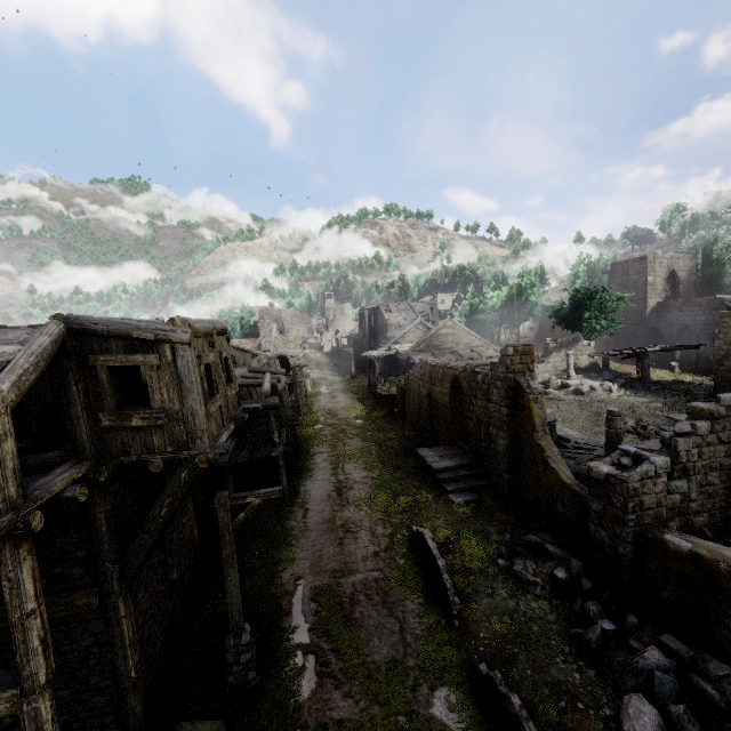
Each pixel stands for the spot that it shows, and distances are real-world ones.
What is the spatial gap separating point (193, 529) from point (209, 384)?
260 inches

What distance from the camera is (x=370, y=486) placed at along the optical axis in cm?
1783

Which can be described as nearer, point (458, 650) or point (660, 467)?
point (458, 650)

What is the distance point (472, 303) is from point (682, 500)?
37897mm

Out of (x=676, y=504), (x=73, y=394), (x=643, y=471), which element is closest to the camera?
(x=73, y=394)

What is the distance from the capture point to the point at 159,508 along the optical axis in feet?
26.4

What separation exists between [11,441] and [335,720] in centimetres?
842

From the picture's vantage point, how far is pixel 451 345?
1384 inches

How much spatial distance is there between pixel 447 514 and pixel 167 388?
1228 cm

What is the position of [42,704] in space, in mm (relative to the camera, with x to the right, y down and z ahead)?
(-5100, 5353, 5777)

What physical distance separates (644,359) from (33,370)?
33.4 meters

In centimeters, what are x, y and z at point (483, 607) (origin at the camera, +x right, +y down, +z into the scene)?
(349, 713, 1078)

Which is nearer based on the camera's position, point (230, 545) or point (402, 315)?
point (230, 545)

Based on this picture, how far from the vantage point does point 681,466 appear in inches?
421

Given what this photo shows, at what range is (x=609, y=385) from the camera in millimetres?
27375

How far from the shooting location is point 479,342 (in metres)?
35.5

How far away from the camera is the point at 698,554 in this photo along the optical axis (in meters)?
8.64

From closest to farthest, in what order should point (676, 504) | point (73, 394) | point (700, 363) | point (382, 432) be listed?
point (73, 394)
point (676, 504)
point (382, 432)
point (700, 363)

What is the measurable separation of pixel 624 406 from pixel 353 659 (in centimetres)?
2435

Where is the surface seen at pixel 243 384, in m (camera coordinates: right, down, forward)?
(-6.41, 0.99, 19.25)

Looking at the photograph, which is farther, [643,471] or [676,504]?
[676,504]

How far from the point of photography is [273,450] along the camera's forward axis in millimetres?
17062

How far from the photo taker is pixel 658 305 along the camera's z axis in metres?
35.3
